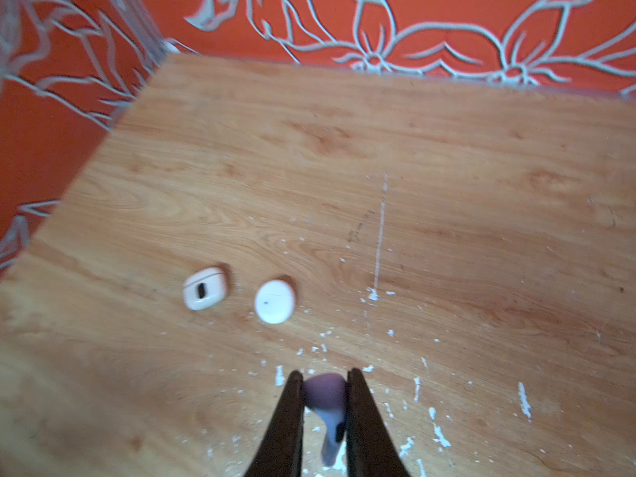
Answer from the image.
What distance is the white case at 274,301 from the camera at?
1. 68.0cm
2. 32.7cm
2

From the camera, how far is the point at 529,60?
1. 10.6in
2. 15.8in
2

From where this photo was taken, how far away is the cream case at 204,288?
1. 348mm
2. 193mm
1

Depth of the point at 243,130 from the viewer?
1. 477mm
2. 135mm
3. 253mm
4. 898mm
1

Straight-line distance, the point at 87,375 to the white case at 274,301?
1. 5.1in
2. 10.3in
2

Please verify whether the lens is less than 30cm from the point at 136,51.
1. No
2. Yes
1

